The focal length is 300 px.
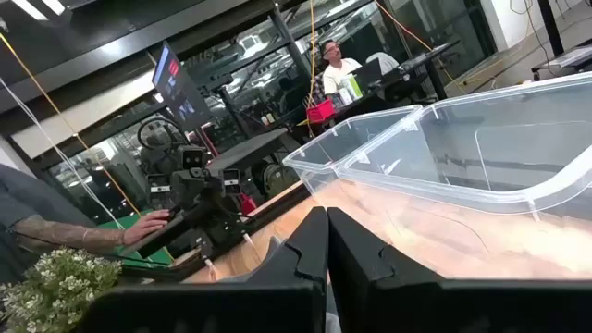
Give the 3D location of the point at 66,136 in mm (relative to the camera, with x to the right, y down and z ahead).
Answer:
(-2535, -334, 3182)

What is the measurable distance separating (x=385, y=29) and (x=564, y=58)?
195.0 centimetres

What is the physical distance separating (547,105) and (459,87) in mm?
4231

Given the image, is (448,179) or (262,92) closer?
(448,179)

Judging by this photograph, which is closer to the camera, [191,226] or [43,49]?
[191,226]

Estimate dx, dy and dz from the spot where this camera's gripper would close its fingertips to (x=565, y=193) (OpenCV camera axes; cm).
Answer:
(13.1, -0.4, 5.0)

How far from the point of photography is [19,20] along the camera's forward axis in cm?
285.5

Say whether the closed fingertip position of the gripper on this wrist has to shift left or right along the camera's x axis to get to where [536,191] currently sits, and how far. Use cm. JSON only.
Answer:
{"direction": "right", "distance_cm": 12.0}

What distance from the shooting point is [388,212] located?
0.35m

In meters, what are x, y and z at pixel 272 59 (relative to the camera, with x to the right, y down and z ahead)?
(-0.362, -1.327, 3.679)

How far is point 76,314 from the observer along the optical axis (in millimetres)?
510

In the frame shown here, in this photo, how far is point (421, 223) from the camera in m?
0.31

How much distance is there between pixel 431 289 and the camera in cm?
3.9

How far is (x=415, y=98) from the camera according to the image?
11.643ft

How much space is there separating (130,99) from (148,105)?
0.624 ft

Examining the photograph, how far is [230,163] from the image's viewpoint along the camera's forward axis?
50.31 inches

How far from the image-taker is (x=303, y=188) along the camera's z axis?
868mm

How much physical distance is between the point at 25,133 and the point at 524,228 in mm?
4187

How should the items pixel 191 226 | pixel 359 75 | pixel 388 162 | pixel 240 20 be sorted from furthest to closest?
pixel 240 20
pixel 359 75
pixel 191 226
pixel 388 162

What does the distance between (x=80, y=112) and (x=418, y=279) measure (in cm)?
399.7

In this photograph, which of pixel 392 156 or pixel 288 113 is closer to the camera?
pixel 392 156

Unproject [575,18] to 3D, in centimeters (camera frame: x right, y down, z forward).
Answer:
(304.9, -166.5, 331.1)

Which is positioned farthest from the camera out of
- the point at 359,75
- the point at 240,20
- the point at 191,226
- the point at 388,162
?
the point at 240,20

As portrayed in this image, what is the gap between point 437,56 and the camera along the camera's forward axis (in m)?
2.84

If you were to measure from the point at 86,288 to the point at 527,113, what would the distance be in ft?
2.36

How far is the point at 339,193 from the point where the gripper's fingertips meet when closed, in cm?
33.4

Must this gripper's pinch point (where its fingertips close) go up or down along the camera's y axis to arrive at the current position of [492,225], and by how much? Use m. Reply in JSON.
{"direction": "down", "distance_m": 0.025}
